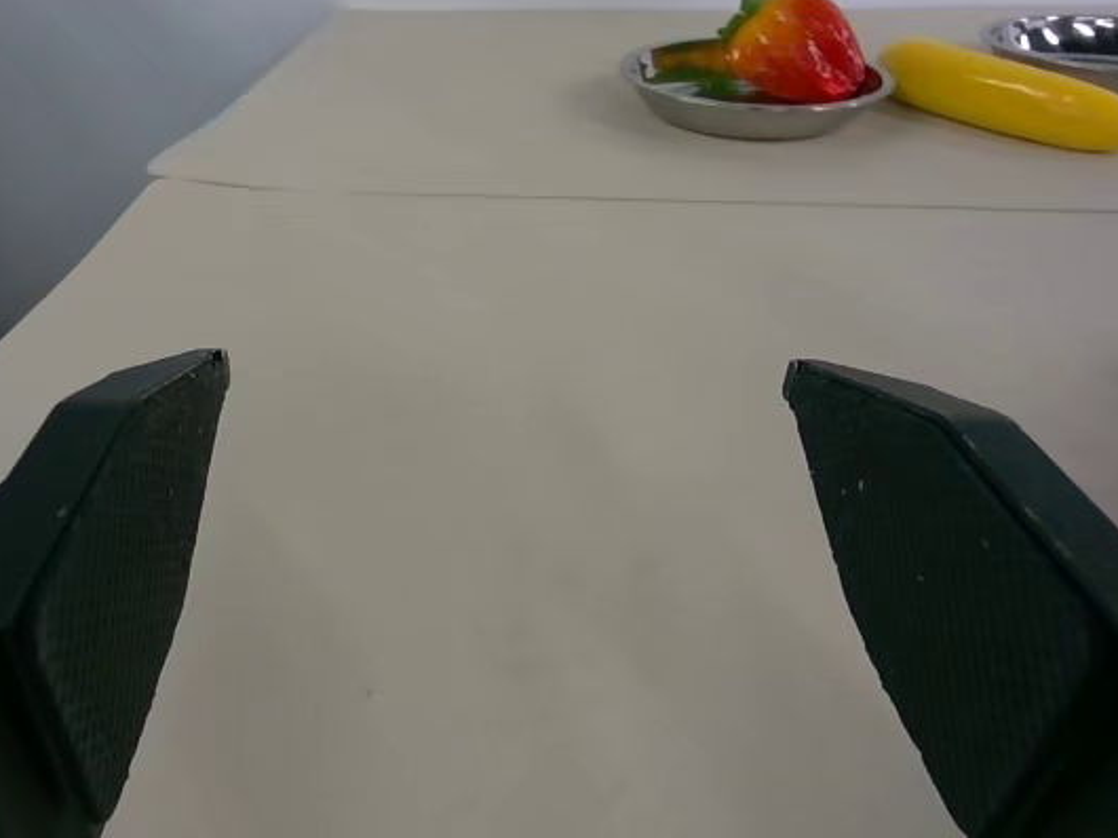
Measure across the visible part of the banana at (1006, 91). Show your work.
Physical size ≈ 3.9 cm
Endpoints: (995, 131), (1015, 62)
Size in pixels = sqrt((1015 - 995)^2 + (131 - 62)^2) = 72 px
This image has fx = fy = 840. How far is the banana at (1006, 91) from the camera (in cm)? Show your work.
Depth = focal length * physical size / size in pixels = 840 * 3.9 / 72 = 45.5 cm
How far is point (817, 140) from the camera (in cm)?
42.6
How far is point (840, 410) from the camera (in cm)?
9.2
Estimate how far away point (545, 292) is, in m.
0.298
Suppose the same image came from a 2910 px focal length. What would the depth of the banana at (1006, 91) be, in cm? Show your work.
Depth = focal length * physical size / size in pixels = 2910 * 3.9 / 72 = 157.6 cm
